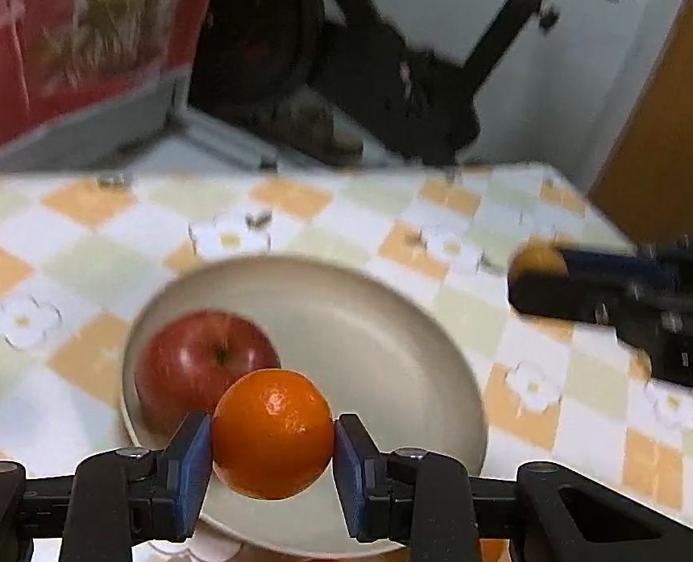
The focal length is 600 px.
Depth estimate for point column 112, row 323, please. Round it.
Depth: 33 cm.

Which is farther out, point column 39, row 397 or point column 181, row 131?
The farther one is point column 181, row 131.

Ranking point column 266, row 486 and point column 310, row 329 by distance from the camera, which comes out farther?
Point column 310, row 329 lies farther out.

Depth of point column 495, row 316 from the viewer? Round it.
44 cm.

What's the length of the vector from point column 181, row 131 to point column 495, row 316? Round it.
They're about 115 cm apart.

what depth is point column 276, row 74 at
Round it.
It's 135 cm away.

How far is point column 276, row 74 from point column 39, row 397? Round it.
My estimate is 120 cm.

